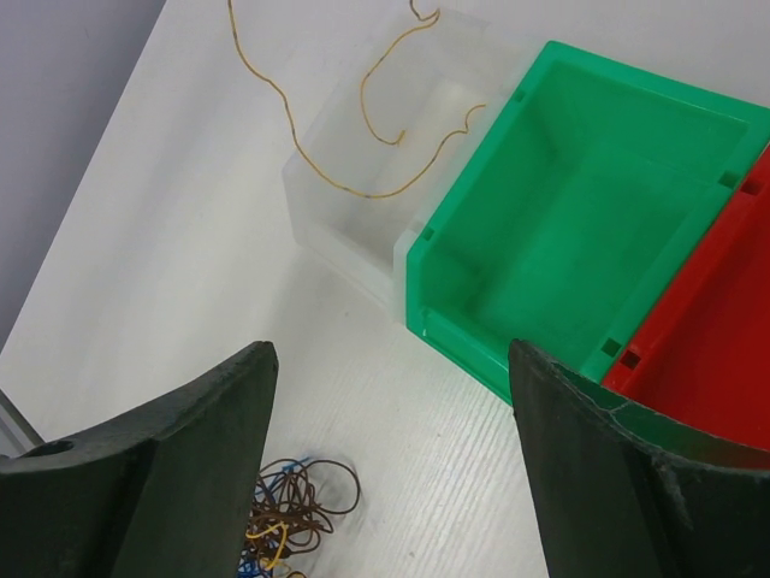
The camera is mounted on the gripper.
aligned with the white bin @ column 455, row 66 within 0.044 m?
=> no
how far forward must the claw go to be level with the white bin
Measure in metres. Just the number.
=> 0.284
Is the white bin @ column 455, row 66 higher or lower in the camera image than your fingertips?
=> higher
